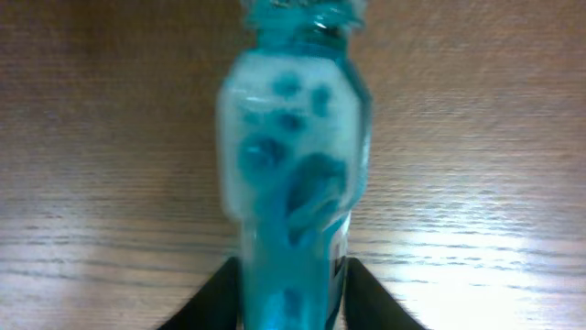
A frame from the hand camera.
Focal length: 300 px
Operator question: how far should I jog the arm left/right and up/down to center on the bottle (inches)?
right: 0.0 inches, up: 1.9 inches
